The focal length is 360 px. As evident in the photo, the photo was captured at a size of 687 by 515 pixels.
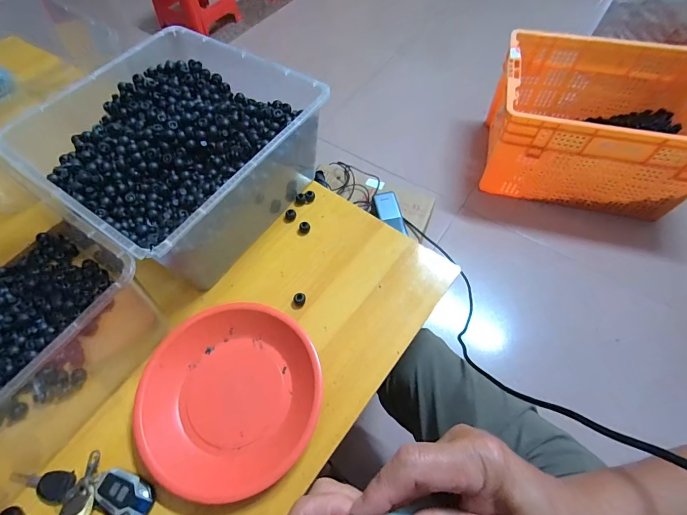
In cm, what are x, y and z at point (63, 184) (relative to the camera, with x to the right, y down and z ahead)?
(-35.0, -9.1, 44.0)

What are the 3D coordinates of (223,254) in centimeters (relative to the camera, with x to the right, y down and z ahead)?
(-15.3, -0.3, 45.4)

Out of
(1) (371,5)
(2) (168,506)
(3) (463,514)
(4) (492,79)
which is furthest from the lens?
(1) (371,5)

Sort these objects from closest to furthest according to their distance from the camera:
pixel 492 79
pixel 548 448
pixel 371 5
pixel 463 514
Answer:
1. pixel 463 514
2. pixel 548 448
3. pixel 492 79
4. pixel 371 5

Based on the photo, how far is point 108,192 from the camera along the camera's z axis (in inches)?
17.84

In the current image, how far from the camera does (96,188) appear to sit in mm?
447

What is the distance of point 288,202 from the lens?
1.754 ft

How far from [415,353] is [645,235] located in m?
1.006

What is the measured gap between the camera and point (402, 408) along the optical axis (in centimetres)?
52.2

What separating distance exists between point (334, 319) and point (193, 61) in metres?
0.441

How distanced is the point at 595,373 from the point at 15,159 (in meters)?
1.403

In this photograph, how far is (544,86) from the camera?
3.914 ft

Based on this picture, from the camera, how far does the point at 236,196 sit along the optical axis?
430 millimetres

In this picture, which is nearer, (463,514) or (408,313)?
(463,514)

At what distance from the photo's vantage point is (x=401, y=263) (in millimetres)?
470

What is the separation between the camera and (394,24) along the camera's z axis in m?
1.756

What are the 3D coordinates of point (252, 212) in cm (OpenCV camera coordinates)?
(-12.2, -5.9, 47.4)

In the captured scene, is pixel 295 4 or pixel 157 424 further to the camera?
pixel 295 4

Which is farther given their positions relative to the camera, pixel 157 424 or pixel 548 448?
pixel 548 448

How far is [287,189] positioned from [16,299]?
374 millimetres

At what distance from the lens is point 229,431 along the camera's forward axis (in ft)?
1.253

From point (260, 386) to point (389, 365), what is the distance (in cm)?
14.9

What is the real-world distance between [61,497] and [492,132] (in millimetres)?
1335
